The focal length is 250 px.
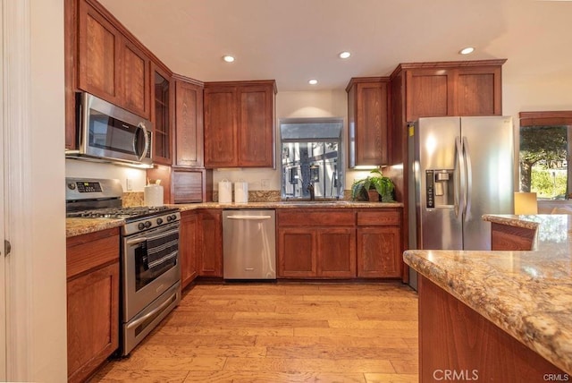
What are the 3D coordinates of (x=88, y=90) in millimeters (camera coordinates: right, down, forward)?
(-1381, -705, 1752)

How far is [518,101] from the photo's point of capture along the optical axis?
334cm

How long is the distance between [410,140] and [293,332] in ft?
7.21

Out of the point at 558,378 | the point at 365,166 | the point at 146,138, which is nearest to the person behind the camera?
the point at 558,378

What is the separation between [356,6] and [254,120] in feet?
5.52

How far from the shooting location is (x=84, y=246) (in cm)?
135

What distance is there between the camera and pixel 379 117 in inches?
122

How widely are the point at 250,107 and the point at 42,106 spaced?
2269mm

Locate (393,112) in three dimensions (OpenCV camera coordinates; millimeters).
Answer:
(1297, -953, 3012)

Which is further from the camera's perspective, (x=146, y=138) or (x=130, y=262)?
(x=146, y=138)

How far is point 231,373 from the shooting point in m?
1.49

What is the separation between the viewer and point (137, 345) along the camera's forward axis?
1.74m

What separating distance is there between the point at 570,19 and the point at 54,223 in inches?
151

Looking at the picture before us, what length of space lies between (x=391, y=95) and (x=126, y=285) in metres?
3.26

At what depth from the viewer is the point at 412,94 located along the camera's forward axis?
108 inches

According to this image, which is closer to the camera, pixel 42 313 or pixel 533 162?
pixel 42 313

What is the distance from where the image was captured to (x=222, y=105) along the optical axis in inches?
125

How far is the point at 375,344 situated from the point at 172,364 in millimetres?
1354

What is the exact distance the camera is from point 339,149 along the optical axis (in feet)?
11.8

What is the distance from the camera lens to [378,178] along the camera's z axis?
3.00m

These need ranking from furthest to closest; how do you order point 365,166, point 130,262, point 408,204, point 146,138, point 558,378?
point 365,166 → point 408,204 → point 146,138 → point 130,262 → point 558,378

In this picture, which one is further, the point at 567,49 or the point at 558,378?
the point at 567,49

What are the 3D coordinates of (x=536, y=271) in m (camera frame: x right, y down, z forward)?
(0.57, 0.18, 0.57)
